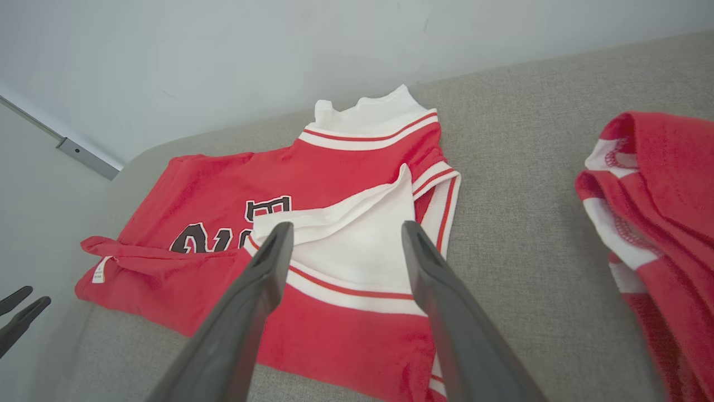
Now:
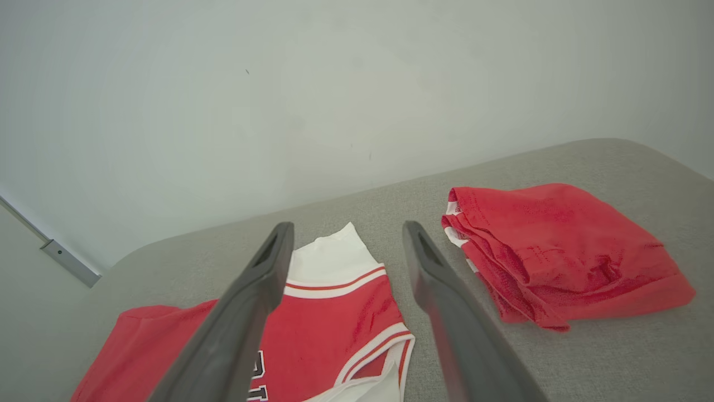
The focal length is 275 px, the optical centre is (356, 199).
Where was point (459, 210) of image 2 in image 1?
[624, 163]
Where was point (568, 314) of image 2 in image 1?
out of view
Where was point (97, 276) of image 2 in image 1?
[116, 170]
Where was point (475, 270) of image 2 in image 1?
[623, 286]
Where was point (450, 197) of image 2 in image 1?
[605, 133]
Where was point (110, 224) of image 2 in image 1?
[115, 118]
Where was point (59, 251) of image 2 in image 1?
[76, 150]
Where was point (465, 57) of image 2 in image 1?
out of view
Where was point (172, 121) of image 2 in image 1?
out of view
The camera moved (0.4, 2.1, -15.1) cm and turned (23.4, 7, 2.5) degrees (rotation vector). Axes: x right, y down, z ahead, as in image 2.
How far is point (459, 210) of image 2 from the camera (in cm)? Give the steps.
Same point in image 1: (624, 163)
Lens distortion: too large to triangulate
Depth ~ 29.5 cm
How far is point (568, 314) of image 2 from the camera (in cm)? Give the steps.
Same point in image 1: out of view, so can't triangulate
Depth ~ 19.2 cm
